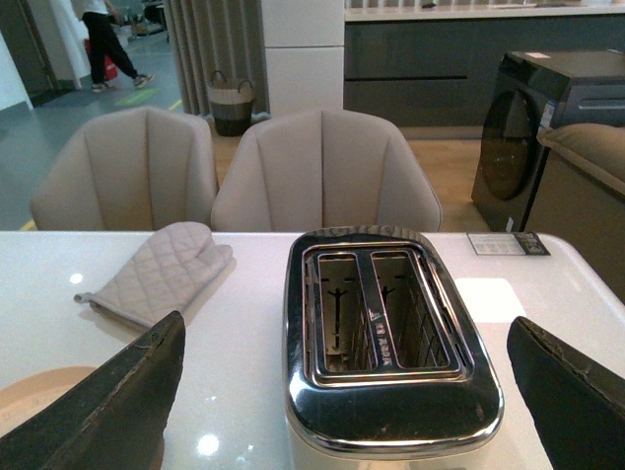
(1) Verify: the spot at 14,375 has smaller depth from the camera than the boxy silver-white toaster at 387,393. Return a boolean.
Solution: false
(2) What depth does the camera see the spot at 321,263 at? No need to be exact.
Solution: approx. 16 in
(3) What distance separates the spot at 379,188 from the camera? No need to be exact.
Solution: approx. 36 in
(4) In this picture, how far from the camera is the spot at 580,91? No need to be exact.
Solution: approx. 58 in
